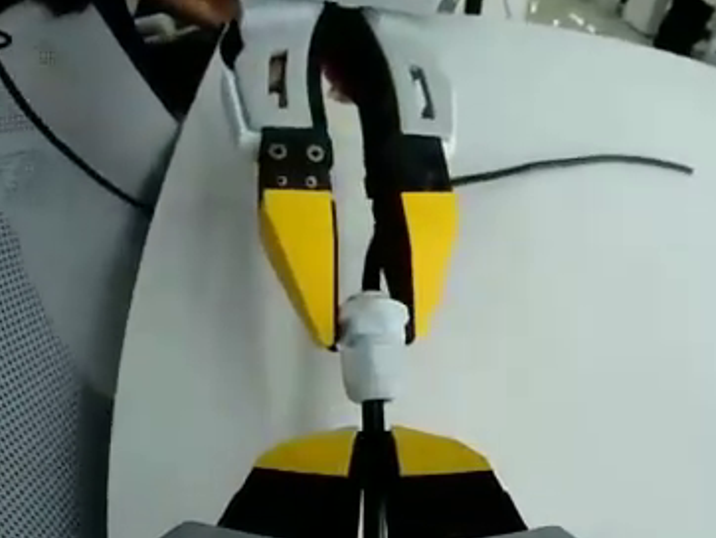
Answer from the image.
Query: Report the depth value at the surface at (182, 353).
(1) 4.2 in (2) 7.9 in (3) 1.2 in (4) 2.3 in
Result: 2
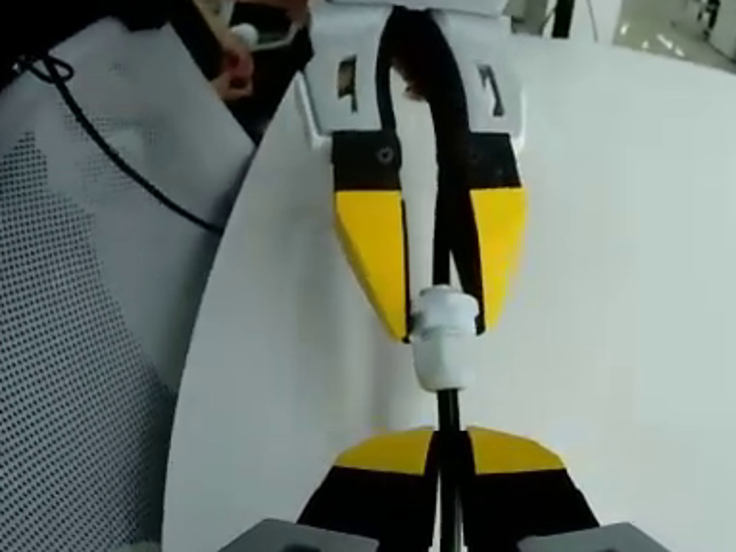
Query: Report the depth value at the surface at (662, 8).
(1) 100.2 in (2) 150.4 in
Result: 1
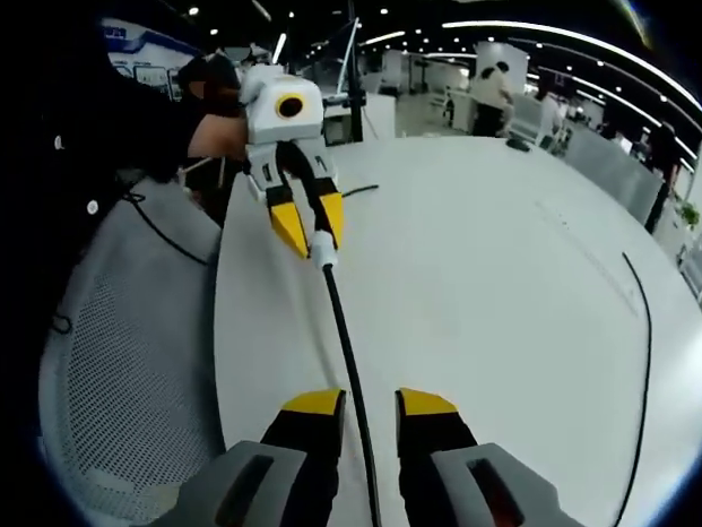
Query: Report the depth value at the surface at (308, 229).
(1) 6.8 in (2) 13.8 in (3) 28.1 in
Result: 2
